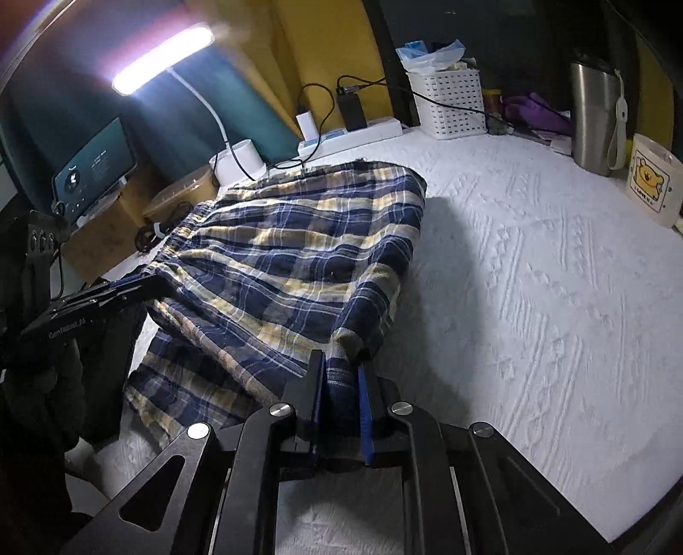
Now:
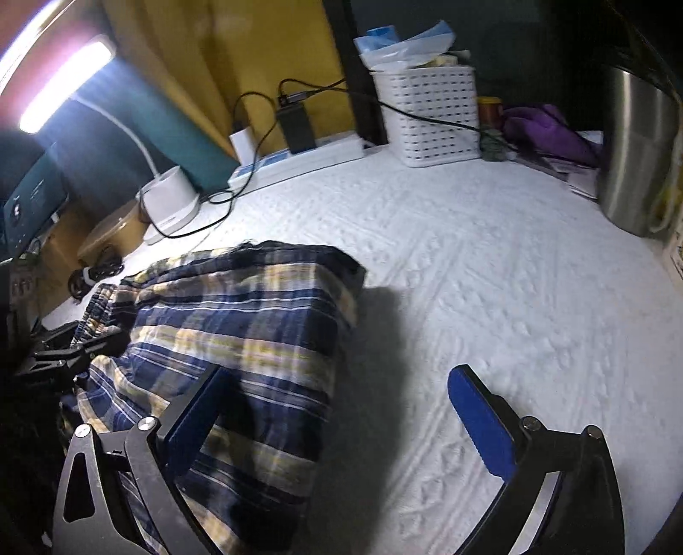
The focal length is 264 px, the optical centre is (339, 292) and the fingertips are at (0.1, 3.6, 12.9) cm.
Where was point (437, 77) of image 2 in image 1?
[455, 77]
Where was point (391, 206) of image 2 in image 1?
[431, 161]
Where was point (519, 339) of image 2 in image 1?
[520, 216]
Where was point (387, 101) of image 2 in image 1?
[422, 93]
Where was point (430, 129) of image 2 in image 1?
[452, 113]
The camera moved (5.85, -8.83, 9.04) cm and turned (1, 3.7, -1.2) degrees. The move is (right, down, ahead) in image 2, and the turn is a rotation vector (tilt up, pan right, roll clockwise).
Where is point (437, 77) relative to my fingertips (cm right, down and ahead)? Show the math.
Same point in image 1: (455, 77)
Lens distortion: too large to triangulate
Estimated depth ~ 18.0 cm
Right of the camera ~ 9.6 cm
Down from the camera ~ -21.1 cm
Offset = (right, down, depth) - fingertips = (9.6, -21.1, 18.0) - (0.1, 3.6, 12.9) = (9.5, -24.7, 5.1) cm
Between the fingers? no
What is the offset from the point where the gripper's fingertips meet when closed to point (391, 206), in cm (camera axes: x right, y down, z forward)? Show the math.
Same point in image 1: (431, 161)
Lens distortion: too large to triangulate
Estimated depth ~ 22.1 cm
Right of the camera ~ 4.6 cm
Down from the camera ~ -7.5 cm
Offset = (right, down, depth) - fingertips = (4.6, -7.5, 22.1) - (0.1, 3.6, 12.9) = (4.5, -11.1, 9.2) cm
Between the fingers? no
